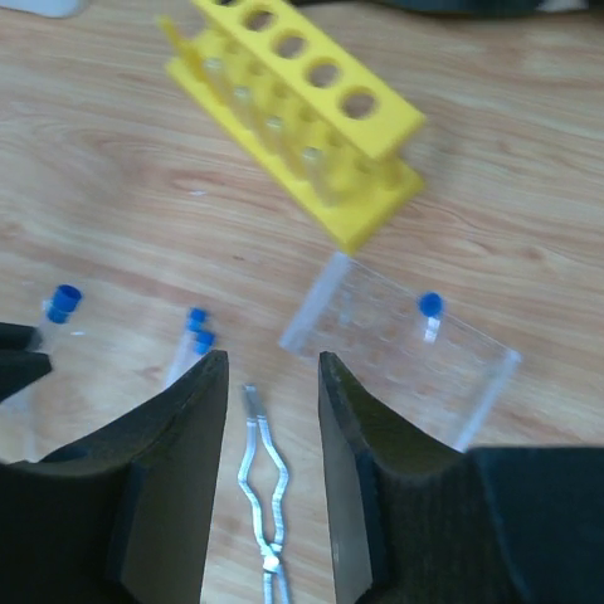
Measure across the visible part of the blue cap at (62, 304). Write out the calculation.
True size ≈ 2.1 cm
Edges: (51, 321), (74, 287)
Size in the image = sqrt((74 - 51)^2 + (321 - 287)^2) = 41 px
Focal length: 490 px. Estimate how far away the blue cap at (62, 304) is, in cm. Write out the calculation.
Depth = focal length * true size / size in the image = 490 * 2.1 / 41 = 25.1 cm
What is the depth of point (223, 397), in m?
0.140
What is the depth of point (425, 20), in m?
0.389
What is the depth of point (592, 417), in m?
0.308
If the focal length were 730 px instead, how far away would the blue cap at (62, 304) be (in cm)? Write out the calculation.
Depth = focal length * true size / size in the image = 730 * 2.1 / 41 = 37.4 cm
